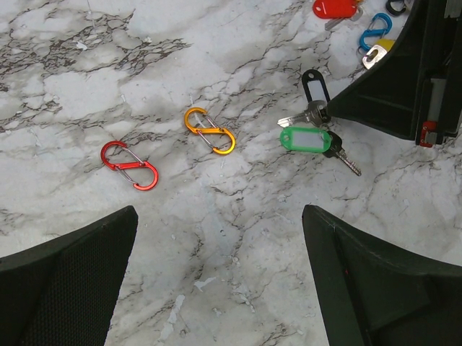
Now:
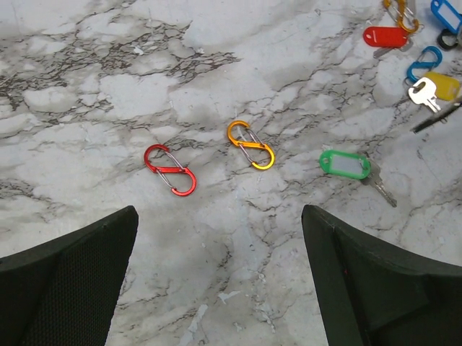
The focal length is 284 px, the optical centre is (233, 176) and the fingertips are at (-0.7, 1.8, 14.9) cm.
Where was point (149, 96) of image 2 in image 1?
[99, 93]
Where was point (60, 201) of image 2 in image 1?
[17, 211]
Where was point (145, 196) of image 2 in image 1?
[107, 195]
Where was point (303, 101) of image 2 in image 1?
[259, 81]
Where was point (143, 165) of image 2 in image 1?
[101, 164]
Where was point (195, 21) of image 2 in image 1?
[139, 9]
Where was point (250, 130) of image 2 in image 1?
[208, 115]
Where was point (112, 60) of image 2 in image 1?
[54, 59]
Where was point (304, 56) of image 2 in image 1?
[255, 35]
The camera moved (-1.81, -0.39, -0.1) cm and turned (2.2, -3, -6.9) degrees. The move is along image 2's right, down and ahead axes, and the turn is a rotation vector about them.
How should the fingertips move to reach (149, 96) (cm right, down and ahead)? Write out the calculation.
In image 1: (99, 93)
Lens distortion: small
Corrected for the turn = (99, 93) rotated by (-2.2, 3, 6.9) degrees = (128, 92)
Disparity in x = 128 − 149 = -21 px
Pixels from centre = 128 − 233 = -105 px
Depth = (focal length × move right − pixels from centre × move ahead) ÷ disparity = (284 × (-1.81) − (-105) × (-0.1)) ÷ (-21) = (-514.04 − 10.5) ÷ (-21) = -524.54 ÷ (-21) = 25.0 cm
Right of the camera = (x − centre x) × depth ÷ focal length = (149 − 233) × 25.0 ÷ 284 = -7.4 cm
Down from the camera = (y − centre y) × depth ÷ focal length = (96 − 176) × 25.0 ÷ 284 = -7.0 cm
From the fingertips = (right, down, depth) − fingertips = (-7.4, -7.0, 25.0) − (-0.7, 1.8, 14.9) = (-6.7, -8.8, 10.1) cm
Between the fingers? no
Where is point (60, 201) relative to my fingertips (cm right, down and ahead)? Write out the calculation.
In image 1: (17, 211)
Lens distortion: small
Corrected for the turn = (17, 211) rotated by (-2.2, 3, 6.9) degrees = (36, 196)
Disparity in x = 36 − 60 = -24 px
Pixels from centre = 36 − 233 = -197 px
Depth = (focal length × move right − pixels from centre × move ahead) ÷ disparity = (284 × (-1.81) − (-197) × (-0.1)) ÷ (-24) = (-514.04 − 19.7) ÷ (-24) = -533.74 ÷ (-24) = 22.2 cm
Right of the camera ≈ -13.7 cm
Down from the camera ≈ 1.9 cm
From the fingertips = (right, down, depth) − fingertips = (-13.7, 1.9, 22.2) − (-0.7, 1.8, 14.9) = (-13.0, 0.1, 7.3) cm
Between the fingers? no
